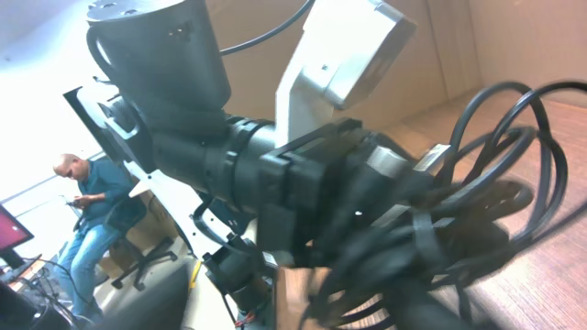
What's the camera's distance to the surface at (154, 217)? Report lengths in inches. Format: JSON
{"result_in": 104.0}

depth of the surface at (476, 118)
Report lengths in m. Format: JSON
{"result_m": 0.794}

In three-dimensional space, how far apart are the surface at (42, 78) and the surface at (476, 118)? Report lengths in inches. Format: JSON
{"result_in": 132.0}

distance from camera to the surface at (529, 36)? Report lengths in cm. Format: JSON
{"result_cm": 69.0}

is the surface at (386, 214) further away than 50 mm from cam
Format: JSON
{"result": true}

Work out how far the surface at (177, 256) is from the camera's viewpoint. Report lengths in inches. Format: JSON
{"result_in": 97.3}

